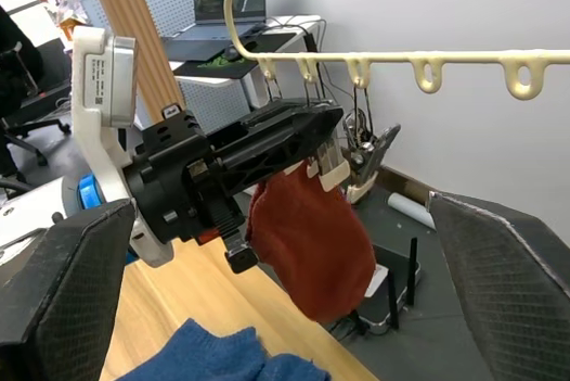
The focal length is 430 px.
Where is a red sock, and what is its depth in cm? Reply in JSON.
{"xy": [306, 231], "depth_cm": 26.1}
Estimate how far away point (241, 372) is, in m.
0.34
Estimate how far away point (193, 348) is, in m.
0.38
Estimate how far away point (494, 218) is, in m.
0.08
